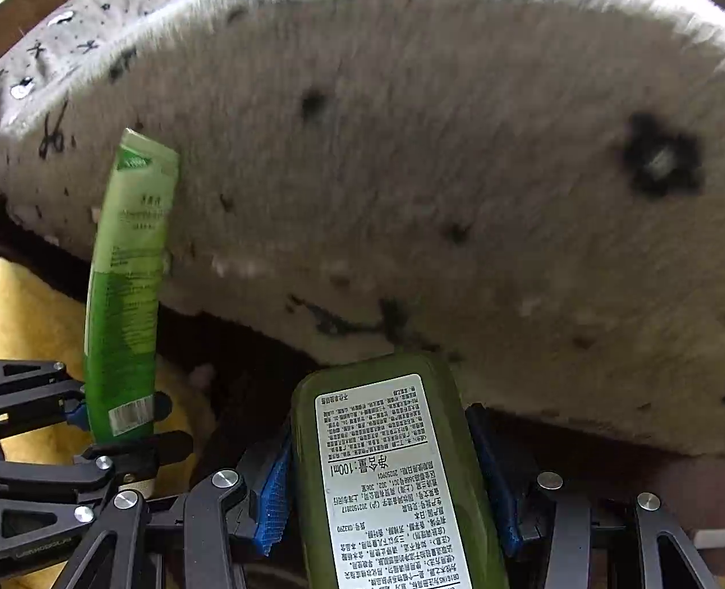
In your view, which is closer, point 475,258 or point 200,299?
point 475,258

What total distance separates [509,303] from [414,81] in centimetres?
8.0

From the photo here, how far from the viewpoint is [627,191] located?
7.1 cm

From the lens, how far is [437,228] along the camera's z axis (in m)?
0.108

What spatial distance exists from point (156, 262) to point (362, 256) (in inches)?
3.37

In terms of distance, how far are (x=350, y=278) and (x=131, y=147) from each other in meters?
0.105

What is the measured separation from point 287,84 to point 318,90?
12 millimetres

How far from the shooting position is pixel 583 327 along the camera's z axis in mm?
107

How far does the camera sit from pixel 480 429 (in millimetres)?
93

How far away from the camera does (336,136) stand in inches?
3.94

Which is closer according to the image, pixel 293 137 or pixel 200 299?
pixel 293 137

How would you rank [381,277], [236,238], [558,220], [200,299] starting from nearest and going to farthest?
[558,220] → [381,277] → [236,238] → [200,299]

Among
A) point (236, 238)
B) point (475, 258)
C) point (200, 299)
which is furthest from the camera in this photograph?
point (200, 299)

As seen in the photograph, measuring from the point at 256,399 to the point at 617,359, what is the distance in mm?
271

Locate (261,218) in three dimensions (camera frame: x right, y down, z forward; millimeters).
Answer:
(-42, -32, 141)

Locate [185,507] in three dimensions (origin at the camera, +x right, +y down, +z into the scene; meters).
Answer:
(-0.041, 0.046, 0.062)

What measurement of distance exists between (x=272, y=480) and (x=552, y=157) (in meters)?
0.109

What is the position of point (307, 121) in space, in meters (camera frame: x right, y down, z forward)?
(-0.018, -0.054, 0.101)

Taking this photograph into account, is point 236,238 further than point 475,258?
Yes

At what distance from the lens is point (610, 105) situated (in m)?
0.064

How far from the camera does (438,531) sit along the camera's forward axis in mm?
64

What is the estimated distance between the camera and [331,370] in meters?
0.098

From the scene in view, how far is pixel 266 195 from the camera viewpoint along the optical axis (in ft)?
0.425
